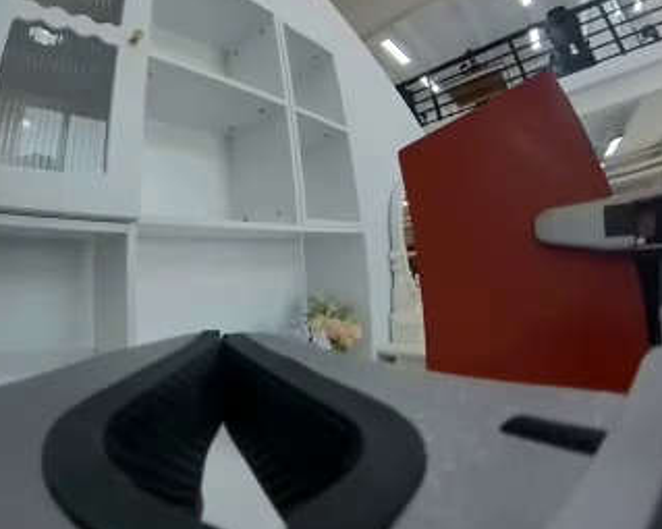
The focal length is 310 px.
- How far is pixel <235, 13> away from pixel <65, 28> (centimetres)?
- 55.2 centimeters
- Determine whether pixel <409, 7> is positioned farther from the camera than pixel <111, 376>. Return a boolean.
- true
- Where along the depth axis is pixel <274, 46>, counting from the camera (centimetres)?
- 72.5 centimeters
- How far does pixel <395, 191> lie from the point of view of this shot (centimetres)?
- 183.1 centimeters
- I want the one farther from the camera, pixel <235, 13> or pixel <65, 28>.
- pixel <235, 13>
